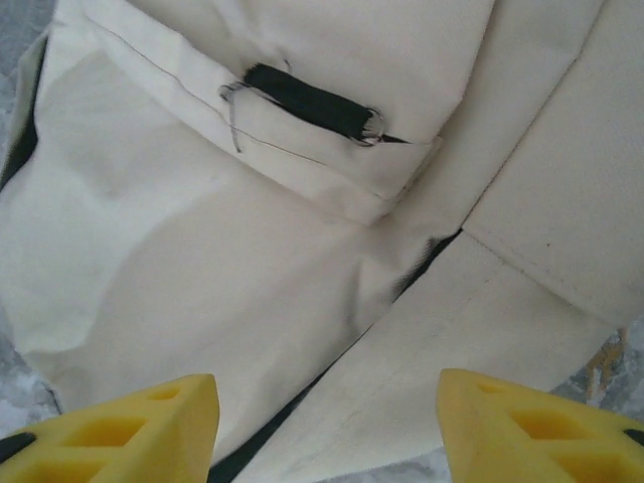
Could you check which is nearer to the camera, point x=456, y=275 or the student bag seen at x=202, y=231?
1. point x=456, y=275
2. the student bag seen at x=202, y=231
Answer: 1
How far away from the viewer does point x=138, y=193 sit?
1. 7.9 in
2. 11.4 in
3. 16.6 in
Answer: 1
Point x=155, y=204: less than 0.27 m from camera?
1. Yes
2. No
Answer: 1
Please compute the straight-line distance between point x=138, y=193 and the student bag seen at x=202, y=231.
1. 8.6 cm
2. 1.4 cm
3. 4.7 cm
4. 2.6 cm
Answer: 3
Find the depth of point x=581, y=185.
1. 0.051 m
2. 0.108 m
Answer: 2
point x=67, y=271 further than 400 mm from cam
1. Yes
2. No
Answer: 2
